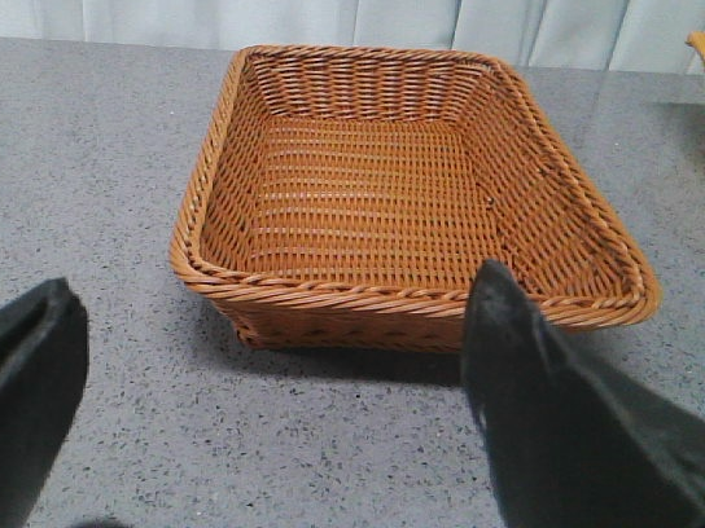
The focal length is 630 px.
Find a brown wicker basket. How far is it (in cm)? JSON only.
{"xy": [360, 177], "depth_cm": 49.9}
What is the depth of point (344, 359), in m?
0.35
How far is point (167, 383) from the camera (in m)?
0.33
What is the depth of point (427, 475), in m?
0.29
